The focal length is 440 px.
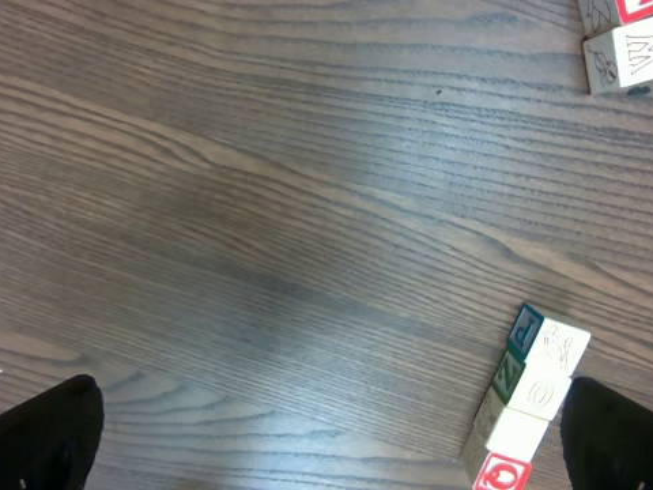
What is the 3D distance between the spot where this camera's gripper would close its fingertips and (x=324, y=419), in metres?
0.225

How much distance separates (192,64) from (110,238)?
11.9 centimetres

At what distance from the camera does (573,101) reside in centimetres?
26.1

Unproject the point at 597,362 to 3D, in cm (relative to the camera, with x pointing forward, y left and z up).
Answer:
(29.3, -18.1, -7.9)

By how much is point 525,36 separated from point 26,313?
357 millimetres

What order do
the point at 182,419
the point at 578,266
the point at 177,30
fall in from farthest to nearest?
the point at 182,419, the point at 578,266, the point at 177,30

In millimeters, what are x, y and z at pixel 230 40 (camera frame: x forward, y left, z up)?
(256, 56, 119)

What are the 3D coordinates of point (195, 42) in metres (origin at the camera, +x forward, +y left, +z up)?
(0.257, 0.077, 0.118)

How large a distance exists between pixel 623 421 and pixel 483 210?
0.213m

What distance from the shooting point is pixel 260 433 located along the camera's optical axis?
306mm

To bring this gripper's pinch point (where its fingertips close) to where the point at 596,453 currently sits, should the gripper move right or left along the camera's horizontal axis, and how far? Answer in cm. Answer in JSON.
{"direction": "right", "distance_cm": 5.0}

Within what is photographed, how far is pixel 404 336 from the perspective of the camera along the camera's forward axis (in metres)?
0.291

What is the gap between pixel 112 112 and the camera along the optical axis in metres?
0.265

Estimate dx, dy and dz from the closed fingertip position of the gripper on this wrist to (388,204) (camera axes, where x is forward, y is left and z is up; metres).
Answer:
(0.179, -0.040, 0.059)

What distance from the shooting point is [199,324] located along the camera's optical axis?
0.952 feet

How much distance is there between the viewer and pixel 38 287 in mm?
286

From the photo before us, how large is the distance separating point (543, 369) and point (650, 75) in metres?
0.171

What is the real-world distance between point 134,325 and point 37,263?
2.89 inches

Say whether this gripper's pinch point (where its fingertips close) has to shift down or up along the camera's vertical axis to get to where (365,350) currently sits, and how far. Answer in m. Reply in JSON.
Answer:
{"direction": "down", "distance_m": 0.036}

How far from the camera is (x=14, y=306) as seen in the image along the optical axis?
28.9cm

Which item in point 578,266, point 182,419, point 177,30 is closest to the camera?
point 177,30

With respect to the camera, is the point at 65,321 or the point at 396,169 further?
the point at 65,321

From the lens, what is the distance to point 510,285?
28.3 cm

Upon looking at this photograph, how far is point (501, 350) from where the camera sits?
0.958ft

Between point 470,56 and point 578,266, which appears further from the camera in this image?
point 578,266

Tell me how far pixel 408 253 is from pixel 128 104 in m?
0.194

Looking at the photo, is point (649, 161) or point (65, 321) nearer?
point (649, 161)
